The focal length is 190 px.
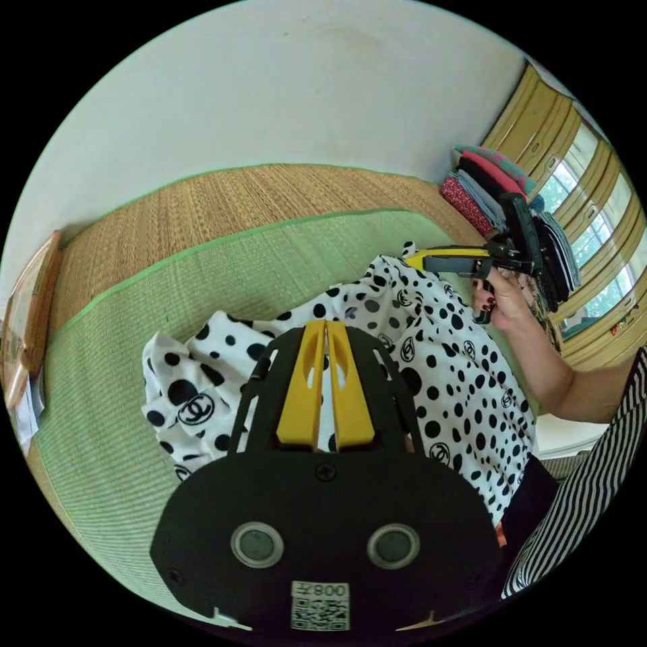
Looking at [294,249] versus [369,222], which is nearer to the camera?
[294,249]

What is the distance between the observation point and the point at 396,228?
1.257ft

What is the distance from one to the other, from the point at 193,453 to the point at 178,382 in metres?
0.070

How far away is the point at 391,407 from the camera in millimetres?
70

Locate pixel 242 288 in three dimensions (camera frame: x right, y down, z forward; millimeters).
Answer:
(-104, -52, 221)

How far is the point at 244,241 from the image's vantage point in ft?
0.822

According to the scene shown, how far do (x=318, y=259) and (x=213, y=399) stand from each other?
229 millimetres

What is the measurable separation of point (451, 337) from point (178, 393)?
37.8cm

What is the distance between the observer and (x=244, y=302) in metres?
0.214

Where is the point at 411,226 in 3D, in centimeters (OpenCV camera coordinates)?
(21.7, -26.1, 41.1)

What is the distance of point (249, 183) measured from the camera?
0.316m

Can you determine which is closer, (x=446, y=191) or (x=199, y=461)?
(x=199, y=461)

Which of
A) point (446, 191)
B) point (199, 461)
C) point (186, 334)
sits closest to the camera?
point (199, 461)

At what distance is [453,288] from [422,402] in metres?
0.263

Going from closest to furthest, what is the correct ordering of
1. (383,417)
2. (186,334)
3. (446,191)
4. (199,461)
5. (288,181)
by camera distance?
(383,417), (199,461), (186,334), (288,181), (446,191)

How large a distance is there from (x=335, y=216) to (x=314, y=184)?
141mm

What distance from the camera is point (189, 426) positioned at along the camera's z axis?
13.3 cm

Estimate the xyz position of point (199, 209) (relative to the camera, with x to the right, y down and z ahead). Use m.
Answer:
(-0.229, -0.216, 0.255)

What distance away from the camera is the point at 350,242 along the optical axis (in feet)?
1.024

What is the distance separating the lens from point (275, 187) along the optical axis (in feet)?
1.085

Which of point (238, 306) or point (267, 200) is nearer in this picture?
point (238, 306)

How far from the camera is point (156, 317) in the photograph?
0.173 meters

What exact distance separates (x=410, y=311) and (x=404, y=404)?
8.81 inches
